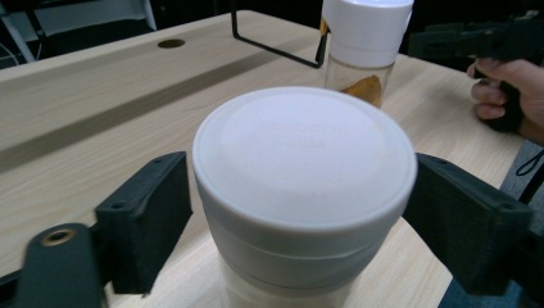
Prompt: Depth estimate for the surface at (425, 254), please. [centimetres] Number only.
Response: 23.1

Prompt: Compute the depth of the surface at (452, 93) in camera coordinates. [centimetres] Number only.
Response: 44.1

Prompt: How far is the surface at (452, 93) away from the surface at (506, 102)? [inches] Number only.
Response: 3.7

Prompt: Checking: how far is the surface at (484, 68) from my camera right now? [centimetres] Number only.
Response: 32.3

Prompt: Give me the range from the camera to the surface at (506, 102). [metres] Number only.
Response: 0.352

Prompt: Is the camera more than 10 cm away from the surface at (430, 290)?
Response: Yep

